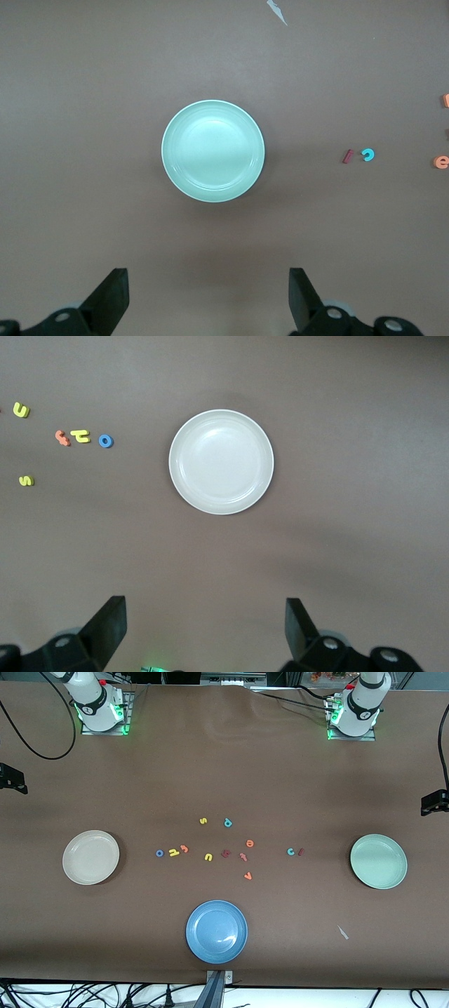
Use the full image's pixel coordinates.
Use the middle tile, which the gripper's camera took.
Q1. Distance of the beige plate near [221, 462] from the gripper fingertips, in cm? A rough figure will do. Digits only.
A1. 39

